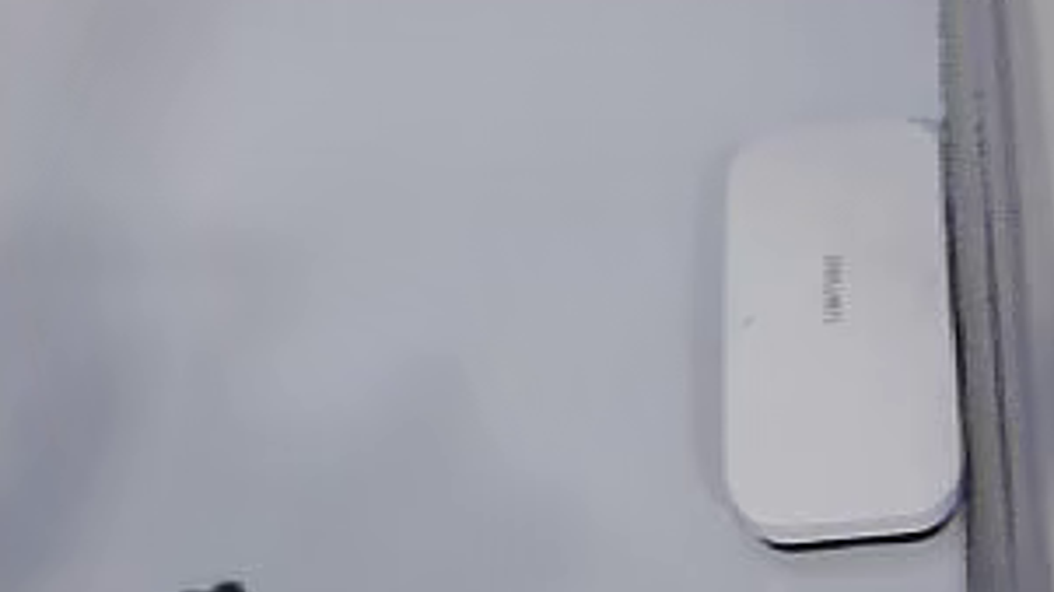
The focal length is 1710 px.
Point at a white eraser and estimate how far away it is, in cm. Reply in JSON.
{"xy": [842, 432], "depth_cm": 44.2}
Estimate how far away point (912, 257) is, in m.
0.468
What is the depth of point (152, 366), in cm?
53.9
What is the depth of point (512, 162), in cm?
55.8
